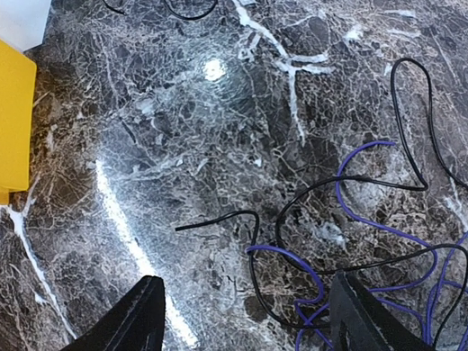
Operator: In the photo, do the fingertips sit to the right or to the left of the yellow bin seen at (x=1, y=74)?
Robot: right
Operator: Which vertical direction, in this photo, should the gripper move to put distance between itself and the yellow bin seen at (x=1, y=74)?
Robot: down
